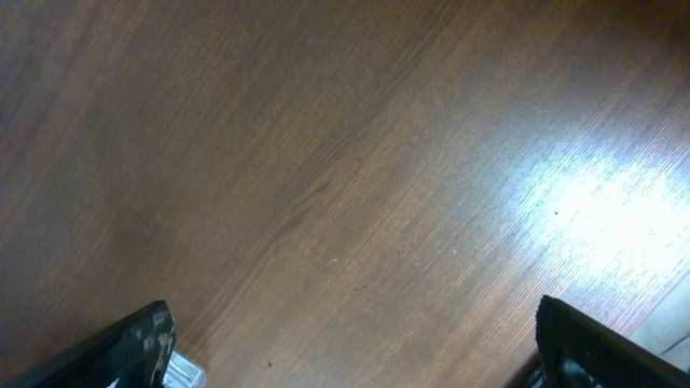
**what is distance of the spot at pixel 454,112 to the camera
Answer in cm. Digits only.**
38.2

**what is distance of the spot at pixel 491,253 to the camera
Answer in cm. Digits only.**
39.6

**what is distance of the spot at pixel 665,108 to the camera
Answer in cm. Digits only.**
36.9

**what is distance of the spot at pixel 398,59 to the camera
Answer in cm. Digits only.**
38.0

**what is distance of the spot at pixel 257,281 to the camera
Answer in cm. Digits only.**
41.4

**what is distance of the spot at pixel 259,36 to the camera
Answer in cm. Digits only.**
38.5

